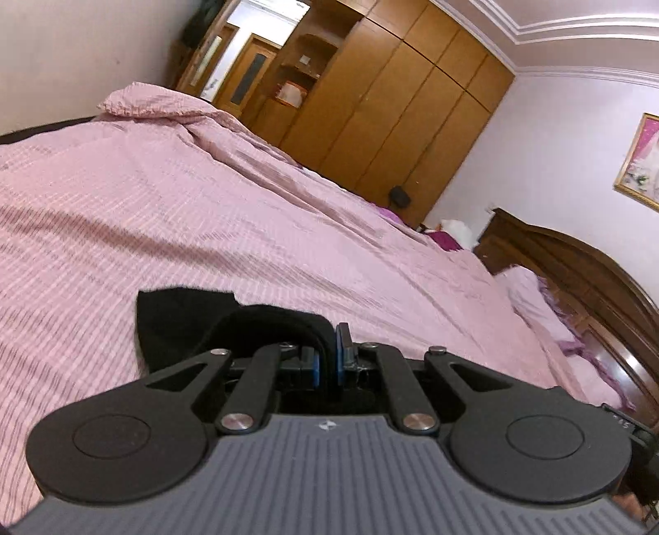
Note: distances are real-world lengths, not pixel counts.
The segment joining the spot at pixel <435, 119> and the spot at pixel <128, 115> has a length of 2.74 meters.
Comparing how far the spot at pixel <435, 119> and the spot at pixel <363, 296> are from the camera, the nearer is the spot at pixel <363, 296>.
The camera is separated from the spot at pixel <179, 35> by 2.03 meters.
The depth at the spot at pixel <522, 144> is 2.19 meters.
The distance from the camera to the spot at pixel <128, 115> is 0.72 meters.
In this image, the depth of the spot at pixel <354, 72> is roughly 2.41 meters.
